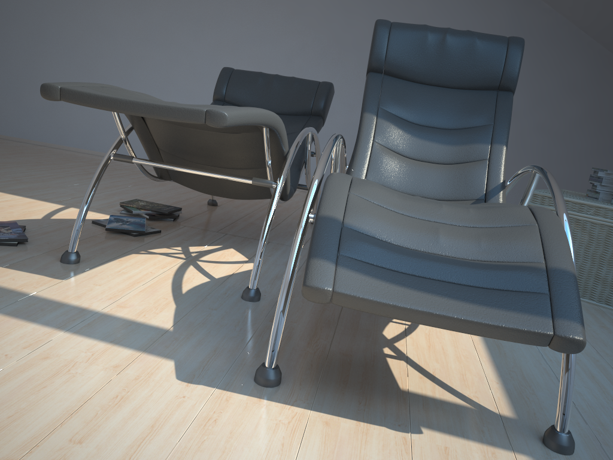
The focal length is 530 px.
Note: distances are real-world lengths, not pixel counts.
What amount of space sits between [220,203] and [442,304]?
2.93 meters

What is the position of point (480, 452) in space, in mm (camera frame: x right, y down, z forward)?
(414, 529, 1263)

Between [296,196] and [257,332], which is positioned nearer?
[257,332]

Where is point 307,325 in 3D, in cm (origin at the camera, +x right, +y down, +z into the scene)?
(0, 34, 187)

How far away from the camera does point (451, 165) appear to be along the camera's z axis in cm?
240

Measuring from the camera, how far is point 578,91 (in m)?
4.70

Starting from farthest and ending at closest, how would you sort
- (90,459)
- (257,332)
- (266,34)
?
(266,34)
(257,332)
(90,459)

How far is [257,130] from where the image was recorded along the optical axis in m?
2.16

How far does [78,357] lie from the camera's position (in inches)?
55.4

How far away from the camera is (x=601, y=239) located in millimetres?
2710

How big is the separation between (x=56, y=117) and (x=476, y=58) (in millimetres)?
4566

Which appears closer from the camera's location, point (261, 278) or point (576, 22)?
point (261, 278)

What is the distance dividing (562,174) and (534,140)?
41 cm

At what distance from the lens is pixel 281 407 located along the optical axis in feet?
4.34

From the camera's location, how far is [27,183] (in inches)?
140

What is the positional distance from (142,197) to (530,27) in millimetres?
3612

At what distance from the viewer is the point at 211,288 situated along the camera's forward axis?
6.86 ft

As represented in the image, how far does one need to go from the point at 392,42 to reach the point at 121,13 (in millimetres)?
3671

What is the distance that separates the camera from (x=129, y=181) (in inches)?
169

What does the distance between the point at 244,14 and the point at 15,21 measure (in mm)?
2427

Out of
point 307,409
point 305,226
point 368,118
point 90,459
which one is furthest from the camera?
point 368,118

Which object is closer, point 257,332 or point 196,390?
point 196,390

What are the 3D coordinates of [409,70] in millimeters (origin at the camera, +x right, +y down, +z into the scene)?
(508, -785, 2613)
